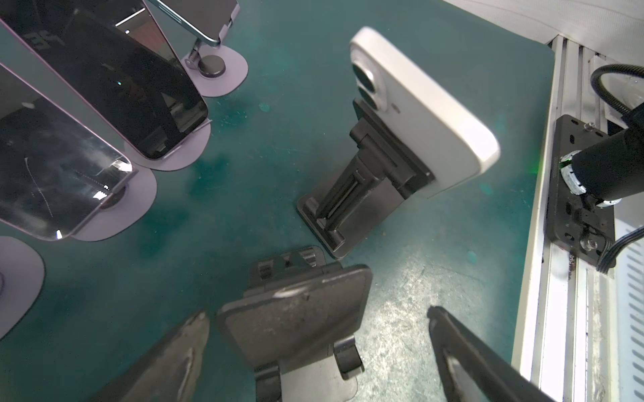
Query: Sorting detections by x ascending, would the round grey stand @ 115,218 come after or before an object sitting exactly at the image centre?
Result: Before
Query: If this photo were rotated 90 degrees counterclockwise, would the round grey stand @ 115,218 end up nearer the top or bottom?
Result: Bottom
